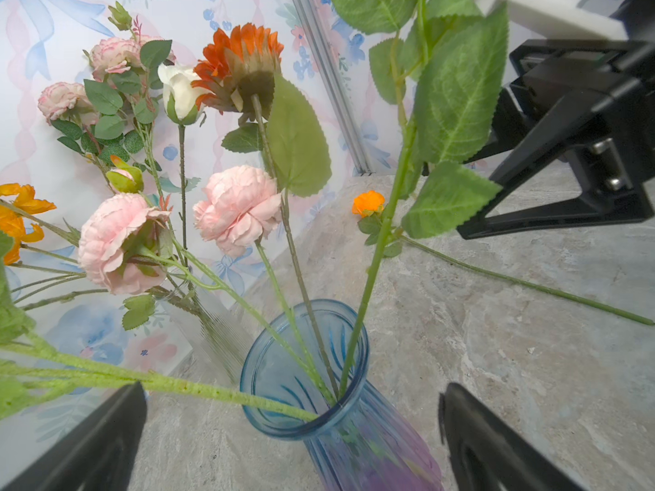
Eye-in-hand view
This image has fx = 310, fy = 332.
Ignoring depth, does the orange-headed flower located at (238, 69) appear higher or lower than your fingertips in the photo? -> Higher
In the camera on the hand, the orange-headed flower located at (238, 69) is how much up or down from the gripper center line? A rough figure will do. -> Up 3 inches
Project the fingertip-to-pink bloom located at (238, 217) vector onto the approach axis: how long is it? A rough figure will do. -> Approximately 6 inches
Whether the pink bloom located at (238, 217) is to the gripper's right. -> No
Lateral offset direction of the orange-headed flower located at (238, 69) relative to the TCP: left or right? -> Left
